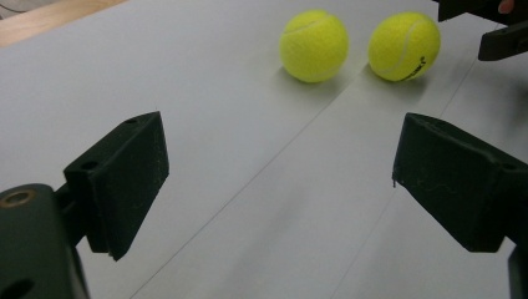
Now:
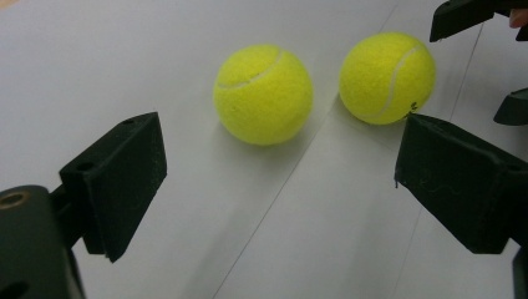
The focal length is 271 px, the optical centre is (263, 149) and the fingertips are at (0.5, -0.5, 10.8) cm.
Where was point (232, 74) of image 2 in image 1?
[296, 23]
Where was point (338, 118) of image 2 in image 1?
[365, 78]
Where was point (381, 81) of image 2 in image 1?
[398, 39]
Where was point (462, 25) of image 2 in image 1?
[461, 9]
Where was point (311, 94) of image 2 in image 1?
[347, 45]
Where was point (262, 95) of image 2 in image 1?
[315, 34]
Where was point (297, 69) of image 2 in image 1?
[339, 23]
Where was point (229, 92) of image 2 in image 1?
[293, 34]
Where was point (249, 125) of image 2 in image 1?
[304, 56]
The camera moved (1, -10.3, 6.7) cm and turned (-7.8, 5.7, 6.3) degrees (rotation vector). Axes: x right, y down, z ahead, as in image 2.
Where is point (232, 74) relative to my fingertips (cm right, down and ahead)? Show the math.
In image 1: (296, 23)
Lens distortion: small
Corrected for the turn = (296, 23) rotated by (7.8, -5.7, -6.3) degrees = (253, -26)
Disparity in y = -26 − 74 = -100 px
Pixels from centre = -26 − 149 = -175 px
Depth = (focal length × move down − pixels from centre × move ahead) ÷ disparity = (271 × (-10.3) − (-175) × 6.7) ÷ (-100) = (-2791.3 − (-1172.5)) ÷ (-100) = -1618.8 ÷ (-100) = 16.2 cm
Right of the camera = (x − centre x) × depth ÷ focal length = (232 − 263) × 16.2 ÷ 271 = -1.9 cm
Down from the camera = (y − centre y) × depth ÷ focal length = (74 − 149) × 16.2 ÷ 271 = -4.5 cm
Offset = (right, down, depth) − fingertips = (-1.9, -4.5, 16.2) − (0.5, -0.5, 10.8) = (-2.4, -4.0, 5.4) cm
Would closing now pinch that exact spot? no
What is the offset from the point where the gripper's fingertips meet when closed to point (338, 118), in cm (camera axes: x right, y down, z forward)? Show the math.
In image 1: (365, 78)
Lens distortion: small
Corrected for the turn = (365, 78) rotated by (7.8, -5.7, -6.3) degrees = (329, 30)
Disparity in y = 30 − 118 = -88 px
Pixels from centre = 30 − 149 = -119 px
Depth = (focal length × move down − pixels from centre × move ahead) ÷ disparity = (271 × (-10.3) − (-119) × 6.7) ÷ (-88) = (-2791.3 − (-797.3)) ÷ (-88) = -1994 ÷ (-88) = 22.7 cm
Right of the camera = (x − centre x) × depth ÷ focal length = (338 − 263) × 22.7 ÷ 271 = 6.3 cm
Down from the camera = (y − centre y) × depth ÷ focal length = (118 − 149) × 22.7 ÷ 271 = -2.6 cm
Offset = (right, down, depth) − fingertips = (6.3, -2.6, 22.7) − (0.5, -0.5, 10.8) = (5.8, -2.1, 11.9) cm
Would closing now pinch that exact spot? no
